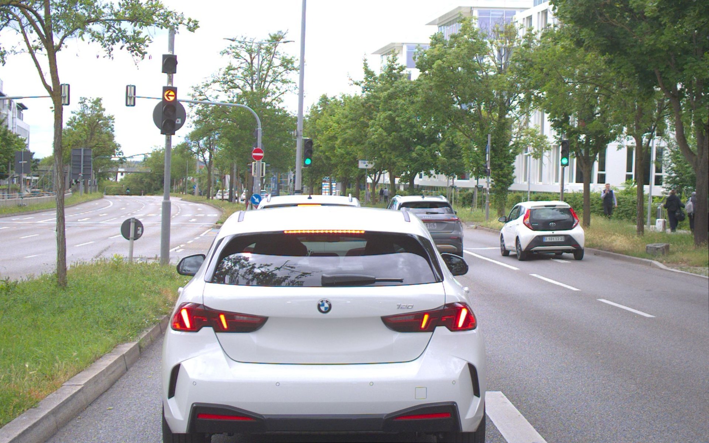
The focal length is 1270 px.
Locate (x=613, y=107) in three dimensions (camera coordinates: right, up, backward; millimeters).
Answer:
(8460, 3518, -40895)

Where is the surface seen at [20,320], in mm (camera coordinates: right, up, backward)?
(-3474, -1077, -13254)

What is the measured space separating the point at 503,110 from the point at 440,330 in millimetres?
58414

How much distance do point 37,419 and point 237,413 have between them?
2.02m

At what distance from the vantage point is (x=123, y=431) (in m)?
8.45

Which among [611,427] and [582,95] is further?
[582,95]

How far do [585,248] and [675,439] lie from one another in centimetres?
2209

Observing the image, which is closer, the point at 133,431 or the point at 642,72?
the point at 133,431

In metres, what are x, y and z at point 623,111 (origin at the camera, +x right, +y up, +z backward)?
(9.05, 3.49, -42.20)

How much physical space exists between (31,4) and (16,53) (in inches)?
97.2

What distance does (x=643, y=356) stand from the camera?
497 inches

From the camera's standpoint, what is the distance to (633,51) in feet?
111

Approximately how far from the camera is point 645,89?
34290mm

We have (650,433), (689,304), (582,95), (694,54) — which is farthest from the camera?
(582,95)

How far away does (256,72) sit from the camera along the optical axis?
250ft

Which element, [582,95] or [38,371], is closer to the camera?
[38,371]

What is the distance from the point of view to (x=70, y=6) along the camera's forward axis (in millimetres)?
16002

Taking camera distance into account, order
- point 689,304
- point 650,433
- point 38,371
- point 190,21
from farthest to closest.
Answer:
1. point 689,304
2. point 190,21
3. point 38,371
4. point 650,433

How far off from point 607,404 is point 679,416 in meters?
0.61

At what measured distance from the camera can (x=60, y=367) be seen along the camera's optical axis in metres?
9.89

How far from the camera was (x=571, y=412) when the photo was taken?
30.5 feet

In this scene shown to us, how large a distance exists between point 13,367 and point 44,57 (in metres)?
7.21

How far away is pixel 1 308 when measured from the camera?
13.9 meters
